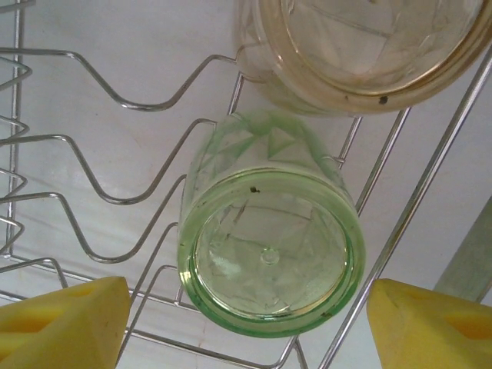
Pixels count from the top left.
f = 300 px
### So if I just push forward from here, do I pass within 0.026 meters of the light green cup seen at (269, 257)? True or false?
true

